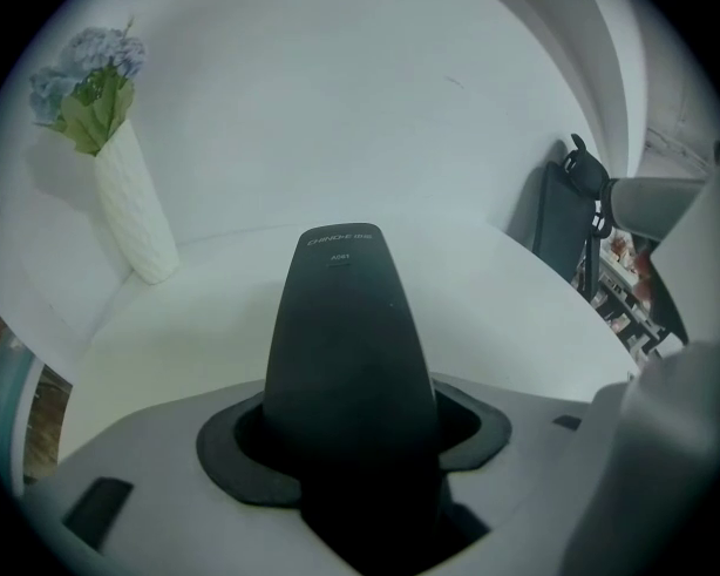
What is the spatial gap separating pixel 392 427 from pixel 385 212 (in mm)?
340

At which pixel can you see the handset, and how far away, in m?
[348, 339], 0.086 m

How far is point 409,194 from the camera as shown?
31.8cm

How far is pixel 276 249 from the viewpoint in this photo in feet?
0.756

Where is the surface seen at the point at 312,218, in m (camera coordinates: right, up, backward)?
(-0.084, 0.122, -0.294)

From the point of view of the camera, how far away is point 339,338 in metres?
0.087

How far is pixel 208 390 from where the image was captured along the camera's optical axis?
0.357ft

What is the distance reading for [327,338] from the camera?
8.7 centimetres

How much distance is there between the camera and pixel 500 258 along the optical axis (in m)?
0.281

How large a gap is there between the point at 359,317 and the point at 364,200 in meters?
0.272

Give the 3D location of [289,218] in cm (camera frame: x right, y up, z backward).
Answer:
(-12.2, 11.9, -28.0)

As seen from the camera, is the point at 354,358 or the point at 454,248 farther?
the point at 454,248

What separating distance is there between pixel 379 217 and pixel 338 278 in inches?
10.70

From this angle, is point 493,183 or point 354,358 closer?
point 354,358

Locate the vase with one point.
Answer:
[134,211]

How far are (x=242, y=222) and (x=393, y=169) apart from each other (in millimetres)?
275

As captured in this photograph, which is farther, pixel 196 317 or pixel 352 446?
pixel 196 317

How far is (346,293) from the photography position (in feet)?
0.324

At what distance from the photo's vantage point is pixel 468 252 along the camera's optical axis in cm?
27.9
